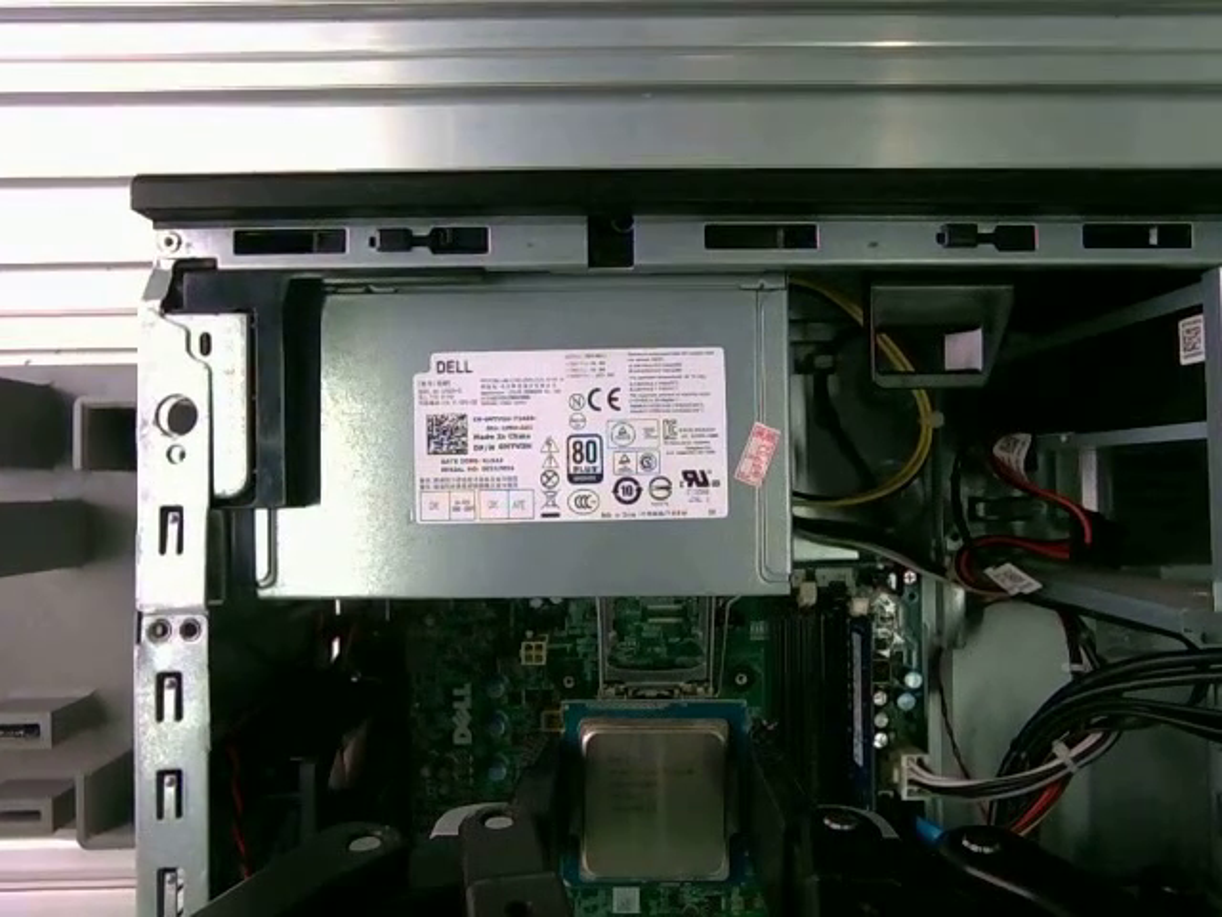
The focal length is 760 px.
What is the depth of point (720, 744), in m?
0.144
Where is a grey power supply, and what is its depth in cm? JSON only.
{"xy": [554, 438], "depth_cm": 18.8}
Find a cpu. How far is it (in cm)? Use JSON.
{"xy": [655, 799], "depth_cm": 14.5}
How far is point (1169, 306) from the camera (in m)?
0.206
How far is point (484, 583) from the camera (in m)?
0.188
